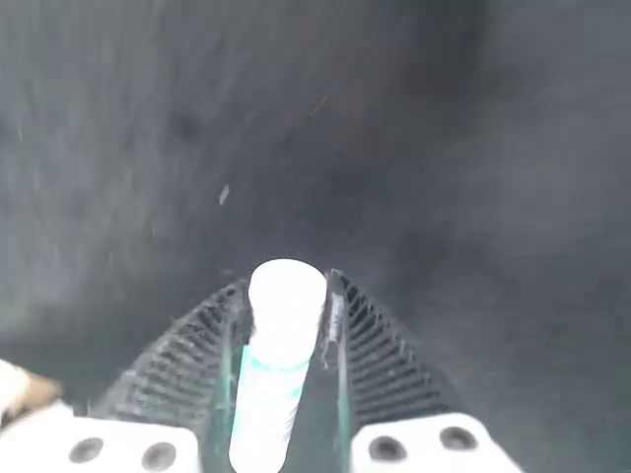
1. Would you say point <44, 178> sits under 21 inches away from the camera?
yep
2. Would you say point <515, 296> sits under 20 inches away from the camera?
yep
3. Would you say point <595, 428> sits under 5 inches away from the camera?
nope
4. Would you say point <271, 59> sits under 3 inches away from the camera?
nope
